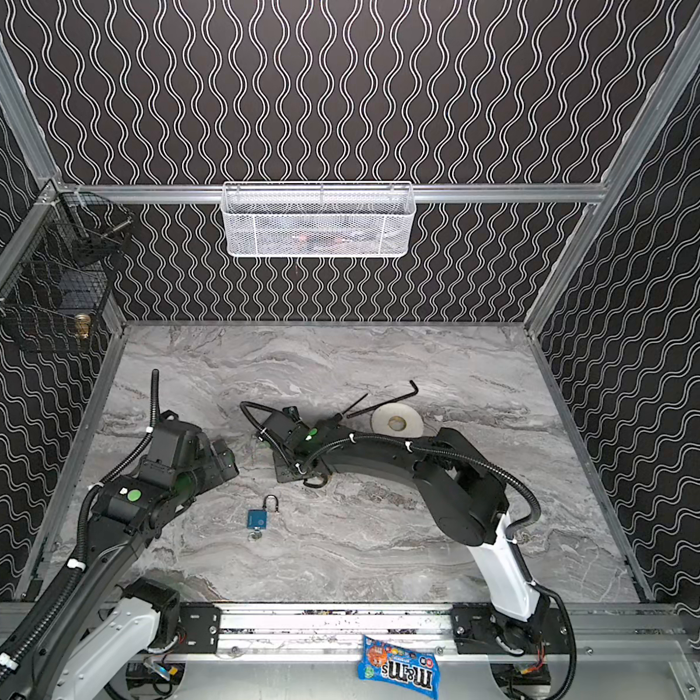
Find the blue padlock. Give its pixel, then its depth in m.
(256, 519), 0.871 m
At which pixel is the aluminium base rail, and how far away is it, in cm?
(256, 631), 76.9 cm
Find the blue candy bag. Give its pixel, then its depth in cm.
(376, 657), 72.0 cm
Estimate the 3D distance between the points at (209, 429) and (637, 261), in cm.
97.4
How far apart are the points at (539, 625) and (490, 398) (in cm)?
53.7
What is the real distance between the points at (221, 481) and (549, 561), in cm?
65.1
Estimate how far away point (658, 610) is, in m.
0.782
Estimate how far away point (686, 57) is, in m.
0.739
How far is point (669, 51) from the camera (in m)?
0.761
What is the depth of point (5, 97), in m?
0.785
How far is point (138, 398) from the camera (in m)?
1.065
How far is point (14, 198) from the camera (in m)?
0.830
